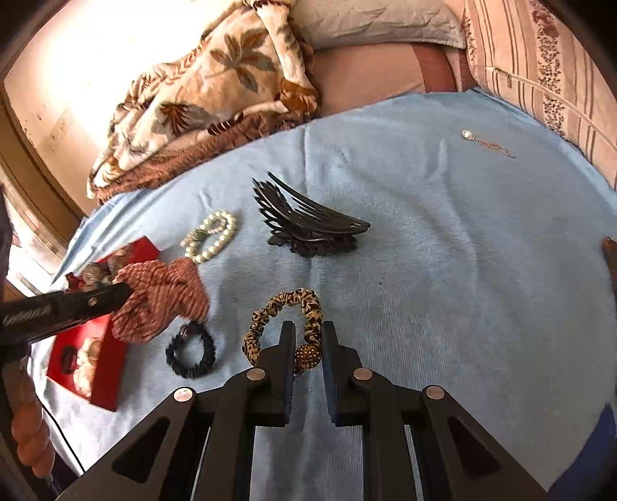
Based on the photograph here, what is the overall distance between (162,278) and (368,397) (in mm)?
165

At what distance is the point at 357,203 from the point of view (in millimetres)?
226

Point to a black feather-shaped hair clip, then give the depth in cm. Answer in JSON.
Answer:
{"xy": [309, 224], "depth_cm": 19.0}

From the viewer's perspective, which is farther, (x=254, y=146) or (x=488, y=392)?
(x=254, y=146)

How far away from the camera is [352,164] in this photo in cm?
27.0

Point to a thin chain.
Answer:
(486,143)

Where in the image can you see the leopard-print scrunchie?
(285, 320)

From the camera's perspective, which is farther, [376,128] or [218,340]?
[376,128]

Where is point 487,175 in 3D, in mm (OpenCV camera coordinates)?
(201, -99, 188)

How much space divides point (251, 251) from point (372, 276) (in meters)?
0.124

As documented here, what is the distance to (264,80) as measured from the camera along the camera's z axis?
0.369 meters

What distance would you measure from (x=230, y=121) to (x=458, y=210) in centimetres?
46.4

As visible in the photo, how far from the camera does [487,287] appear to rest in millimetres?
130

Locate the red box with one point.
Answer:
(104, 370)

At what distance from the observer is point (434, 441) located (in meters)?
0.043

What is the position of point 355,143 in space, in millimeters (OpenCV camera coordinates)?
(72, -173, 300)

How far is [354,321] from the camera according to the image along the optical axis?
0.512 feet

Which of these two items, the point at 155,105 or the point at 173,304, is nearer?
the point at 173,304

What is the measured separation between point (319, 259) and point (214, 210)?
0.194 metres

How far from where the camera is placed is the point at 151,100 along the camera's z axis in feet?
1.335

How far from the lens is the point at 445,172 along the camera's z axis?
0.209 metres
